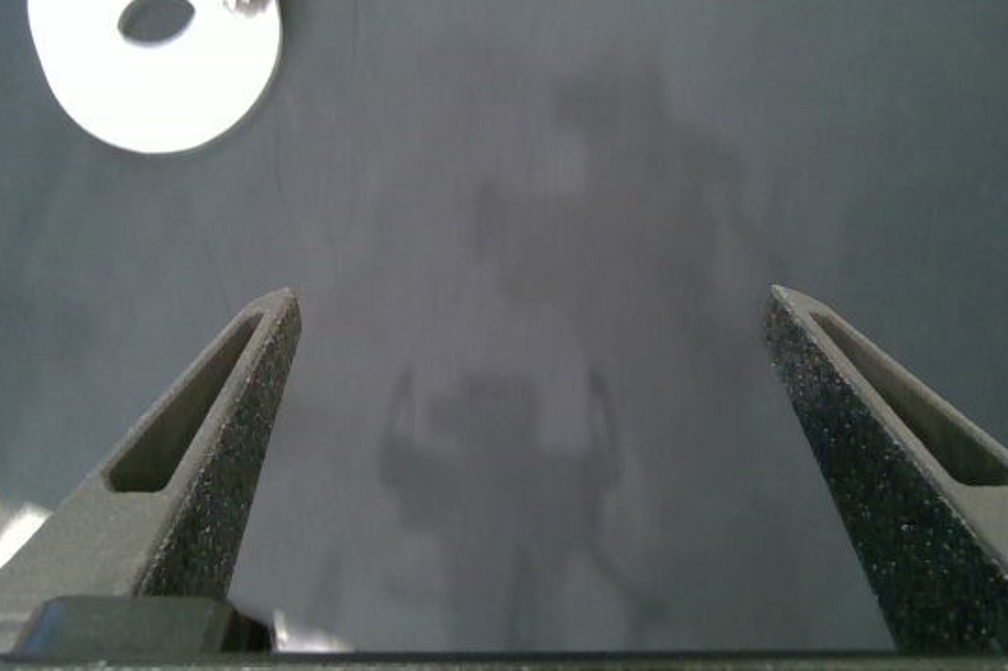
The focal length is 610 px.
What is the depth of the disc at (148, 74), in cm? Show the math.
Real size ≈ 12.5 cm
Edges: (45, 74), (270, 74)
Apparent size = 270 − 45 = 225 px
Depth = focal length × real size / apparent size = 610 × 12.5 / 225 = 33.9 cm
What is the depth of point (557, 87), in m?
0.34
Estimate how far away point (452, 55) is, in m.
0.34
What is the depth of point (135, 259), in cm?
34.0
